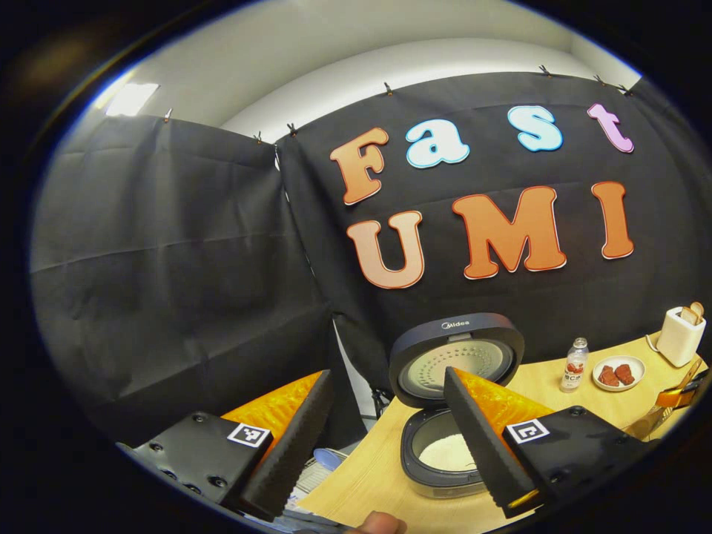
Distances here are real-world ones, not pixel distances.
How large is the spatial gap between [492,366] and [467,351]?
6.9cm

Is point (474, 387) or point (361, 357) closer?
point (474, 387)

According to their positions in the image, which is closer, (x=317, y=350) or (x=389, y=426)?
(x=389, y=426)

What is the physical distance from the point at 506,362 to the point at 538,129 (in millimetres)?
871

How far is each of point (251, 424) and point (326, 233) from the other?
1.079m

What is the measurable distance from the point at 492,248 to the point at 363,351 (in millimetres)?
852

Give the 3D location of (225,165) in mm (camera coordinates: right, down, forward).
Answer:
(-590, -502, 845)

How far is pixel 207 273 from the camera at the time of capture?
66.4 centimetres

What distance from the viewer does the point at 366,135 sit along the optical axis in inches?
35.63

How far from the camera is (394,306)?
0.949 metres

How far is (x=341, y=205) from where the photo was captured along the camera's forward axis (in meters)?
1.031

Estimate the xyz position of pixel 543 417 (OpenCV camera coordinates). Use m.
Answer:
(0.073, 0.070, 0.053)

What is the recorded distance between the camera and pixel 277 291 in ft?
3.024

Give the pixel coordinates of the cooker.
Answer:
(439, 454)

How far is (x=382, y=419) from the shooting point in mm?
584

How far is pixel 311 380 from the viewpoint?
12.7cm

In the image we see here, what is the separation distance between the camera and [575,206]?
48.8 cm

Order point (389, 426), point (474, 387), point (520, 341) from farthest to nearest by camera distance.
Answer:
point (389, 426), point (520, 341), point (474, 387)
